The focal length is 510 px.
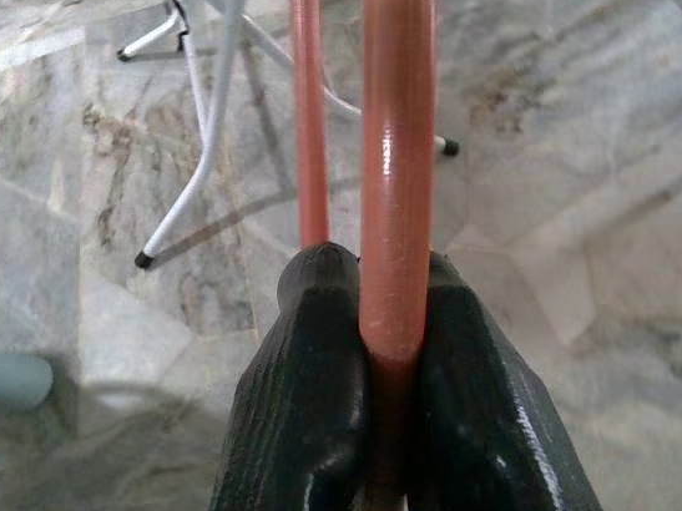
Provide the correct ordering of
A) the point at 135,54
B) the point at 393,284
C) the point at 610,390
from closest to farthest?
the point at 393,284 < the point at 610,390 < the point at 135,54

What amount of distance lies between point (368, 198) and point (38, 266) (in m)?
1.018

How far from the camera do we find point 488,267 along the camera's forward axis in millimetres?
820

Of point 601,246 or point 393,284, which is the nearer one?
point 393,284

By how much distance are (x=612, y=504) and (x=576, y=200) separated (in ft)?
1.474

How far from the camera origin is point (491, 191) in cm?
87.0

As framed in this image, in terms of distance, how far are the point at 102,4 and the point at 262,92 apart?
55.0 cm

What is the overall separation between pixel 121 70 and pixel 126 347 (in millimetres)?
641

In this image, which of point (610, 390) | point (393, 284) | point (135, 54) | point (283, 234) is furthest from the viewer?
point (135, 54)

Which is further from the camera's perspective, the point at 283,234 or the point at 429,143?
the point at 283,234

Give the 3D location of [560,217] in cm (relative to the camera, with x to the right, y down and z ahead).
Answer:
(35.9, -6.3, 83.8)

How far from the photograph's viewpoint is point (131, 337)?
0.838 meters

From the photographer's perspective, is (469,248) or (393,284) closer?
(393,284)

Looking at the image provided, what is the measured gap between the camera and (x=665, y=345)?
2.410 feet

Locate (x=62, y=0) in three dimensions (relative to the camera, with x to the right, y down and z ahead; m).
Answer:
(-0.704, -0.646, 1.233)

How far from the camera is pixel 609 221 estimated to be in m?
0.826

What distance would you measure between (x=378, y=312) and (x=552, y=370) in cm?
75.8

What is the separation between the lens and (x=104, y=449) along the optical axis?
0.795 metres

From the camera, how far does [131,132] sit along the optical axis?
1.019 m

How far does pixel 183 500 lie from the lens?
762 mm

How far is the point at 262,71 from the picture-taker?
1042mm

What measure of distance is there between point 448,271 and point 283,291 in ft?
0.082

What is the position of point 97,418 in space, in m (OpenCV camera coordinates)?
(-0.391, 0.262, 0.807)
